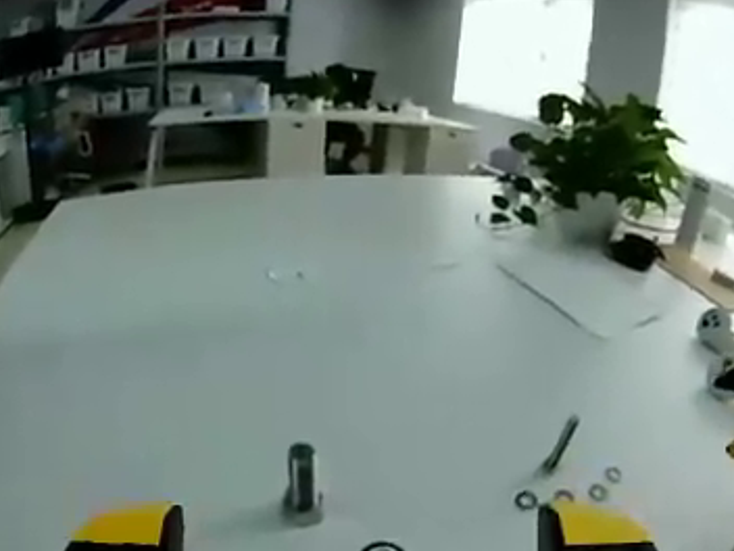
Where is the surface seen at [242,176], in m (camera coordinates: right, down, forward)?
(-1.241, -1.016, 4.273)

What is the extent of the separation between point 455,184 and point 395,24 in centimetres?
519.0

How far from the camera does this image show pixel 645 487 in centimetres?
31.1

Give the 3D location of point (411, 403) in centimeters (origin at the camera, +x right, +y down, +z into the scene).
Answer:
(4.3, 12.1, 40.4)

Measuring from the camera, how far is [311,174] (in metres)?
3.099

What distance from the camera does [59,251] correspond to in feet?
2.152

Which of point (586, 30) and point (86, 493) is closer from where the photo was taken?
point (86, 493)

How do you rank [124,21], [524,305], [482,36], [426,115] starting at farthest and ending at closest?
[124,21] > [482,36] > [426,115] > [524,305]

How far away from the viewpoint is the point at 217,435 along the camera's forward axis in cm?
34.4

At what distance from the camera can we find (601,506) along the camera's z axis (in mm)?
297

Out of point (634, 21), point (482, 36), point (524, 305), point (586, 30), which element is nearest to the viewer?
point (524, 305)

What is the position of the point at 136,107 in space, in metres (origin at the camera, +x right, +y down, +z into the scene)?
(-2.816, -2.148, 4.673)

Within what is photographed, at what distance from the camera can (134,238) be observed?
71.9 centimetres

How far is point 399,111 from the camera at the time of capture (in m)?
3.771

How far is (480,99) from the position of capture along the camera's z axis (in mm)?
4051

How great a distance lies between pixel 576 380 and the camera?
456mm

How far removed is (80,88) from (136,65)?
0.780 metres

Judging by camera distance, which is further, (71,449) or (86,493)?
(71,449)

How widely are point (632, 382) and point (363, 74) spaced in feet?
12.675

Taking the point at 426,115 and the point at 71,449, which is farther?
the point at 426,115

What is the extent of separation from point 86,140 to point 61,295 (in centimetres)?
473.8

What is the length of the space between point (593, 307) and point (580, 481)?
1.222 ft

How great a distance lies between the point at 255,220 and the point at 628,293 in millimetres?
714
